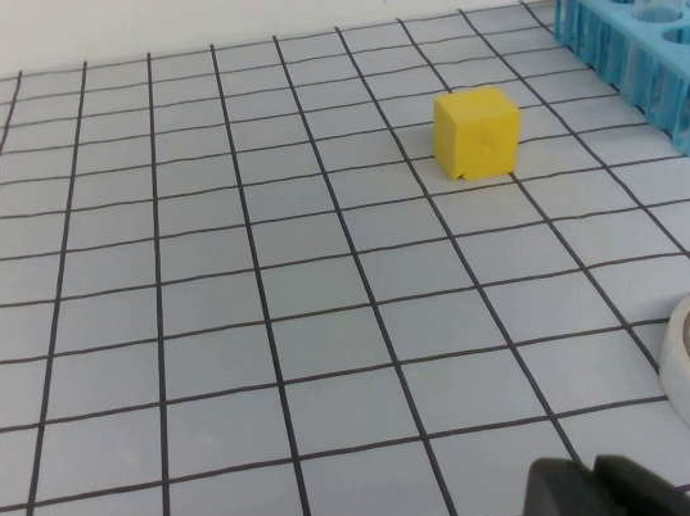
If the camera swivels sideways, in which direction, right or left, is the white tape roll lost before it is ever centred?

Left.

If the yellow cube at pixel (477, 127) and the white tape roll were packed into a tray keeping their left-to-right order from the photo, which end would the yellow cube at pixel (477, 127) go in, right or left?

Left.

